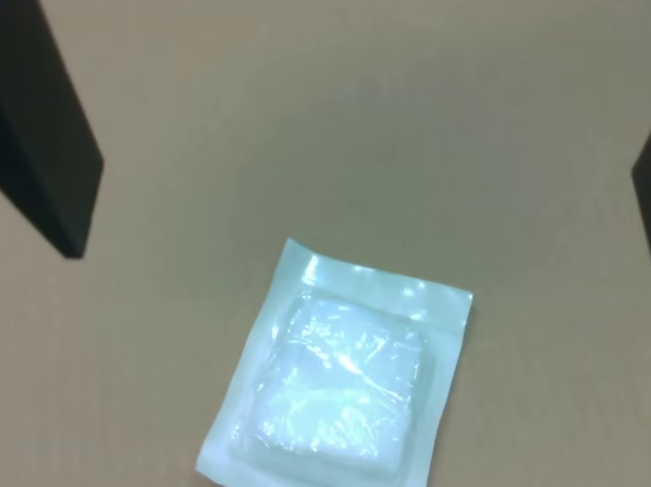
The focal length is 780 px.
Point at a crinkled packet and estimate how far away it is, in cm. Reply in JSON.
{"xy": [338, 390], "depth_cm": 23.4}
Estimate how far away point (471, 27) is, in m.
0.337
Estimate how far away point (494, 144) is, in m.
0.310
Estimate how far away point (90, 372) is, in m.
0.260
